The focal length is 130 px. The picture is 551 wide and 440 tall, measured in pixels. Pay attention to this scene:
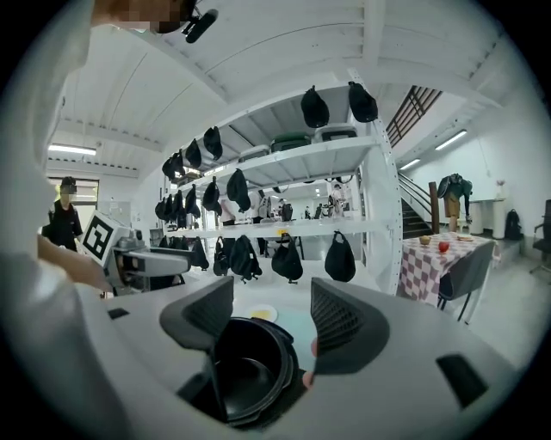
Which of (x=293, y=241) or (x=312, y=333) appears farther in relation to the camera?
(x=293, y=241)

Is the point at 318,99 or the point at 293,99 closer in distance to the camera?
the point at 318,99

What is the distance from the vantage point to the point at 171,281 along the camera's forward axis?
0.643 ft

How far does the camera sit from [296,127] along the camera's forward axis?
1010 millimetres

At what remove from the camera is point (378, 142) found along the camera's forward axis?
489 mm

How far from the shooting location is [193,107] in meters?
1.419

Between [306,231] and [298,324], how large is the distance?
1.375 ft

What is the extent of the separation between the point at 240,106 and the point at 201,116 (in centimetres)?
69.6

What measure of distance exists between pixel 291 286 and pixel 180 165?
1.399m

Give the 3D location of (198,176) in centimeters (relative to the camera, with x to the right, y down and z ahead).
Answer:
(-87.6, -45.4, 133.4)

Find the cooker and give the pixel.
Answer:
(246,369)

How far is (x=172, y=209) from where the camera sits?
0.990 meters

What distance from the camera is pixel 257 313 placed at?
0.510 meters

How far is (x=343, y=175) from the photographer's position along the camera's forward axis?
1077mm

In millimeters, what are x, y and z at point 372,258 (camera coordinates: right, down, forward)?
(793, 344, 883)

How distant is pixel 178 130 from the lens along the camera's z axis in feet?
5.642

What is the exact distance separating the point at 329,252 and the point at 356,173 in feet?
2.811

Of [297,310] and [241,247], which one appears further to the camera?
[241,247]
